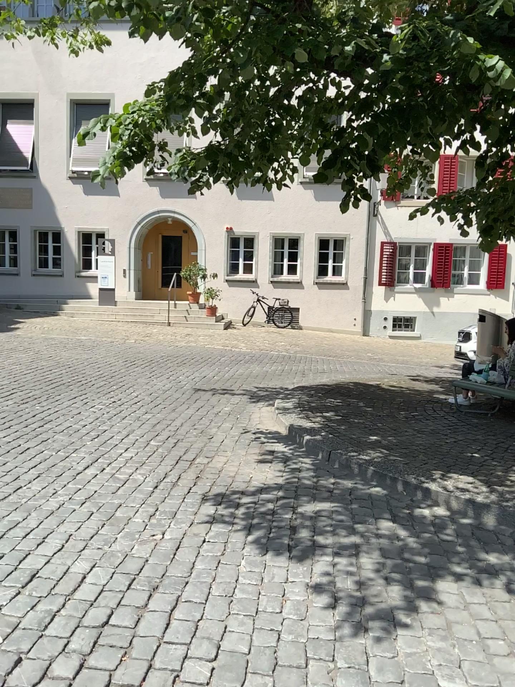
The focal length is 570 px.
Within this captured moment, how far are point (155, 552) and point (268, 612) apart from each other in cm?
79

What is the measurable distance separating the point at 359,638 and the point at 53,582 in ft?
4.72

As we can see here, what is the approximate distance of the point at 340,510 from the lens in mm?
3742

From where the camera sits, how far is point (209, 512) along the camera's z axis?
3.63 m

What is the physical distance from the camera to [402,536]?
3.37m

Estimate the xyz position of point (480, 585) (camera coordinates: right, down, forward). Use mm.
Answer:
(1111, 1220, 2869)

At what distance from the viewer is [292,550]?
10.4 feet

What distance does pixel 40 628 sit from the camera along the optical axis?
2.38 m

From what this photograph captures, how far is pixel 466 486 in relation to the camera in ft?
13.5

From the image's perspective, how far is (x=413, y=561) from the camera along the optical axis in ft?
10.1

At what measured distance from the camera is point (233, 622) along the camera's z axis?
2479mm

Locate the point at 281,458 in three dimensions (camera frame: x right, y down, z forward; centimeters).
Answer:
(19, 96, 469)

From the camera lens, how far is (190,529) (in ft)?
11.1

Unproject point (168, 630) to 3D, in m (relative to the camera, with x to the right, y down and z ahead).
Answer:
(-0.38, 1.21, 2.40)
